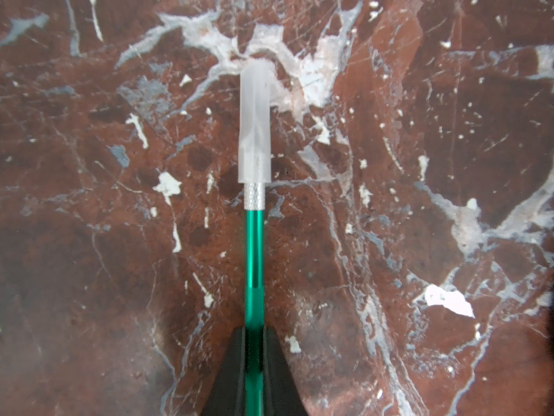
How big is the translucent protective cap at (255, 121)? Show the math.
True size ~ 4.6 cm
Edges: (254, 182), (257, 60)
Apparent size = sqrt((257 - 254)**2 + (182 - 60)**2) = 122 px
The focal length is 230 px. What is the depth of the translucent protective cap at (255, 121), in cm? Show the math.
Distance from the camera = focal length * true size / apparent size = 230 * 4.6 / 122 = 8.7 cm
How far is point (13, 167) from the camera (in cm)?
8.6
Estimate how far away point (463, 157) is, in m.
0.10
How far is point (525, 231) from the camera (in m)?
0.11
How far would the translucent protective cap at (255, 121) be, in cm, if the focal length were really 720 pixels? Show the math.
Distance from the camera = focal length * true size / apparent size = 720 * 4.6 / 122 = 27.1 cm
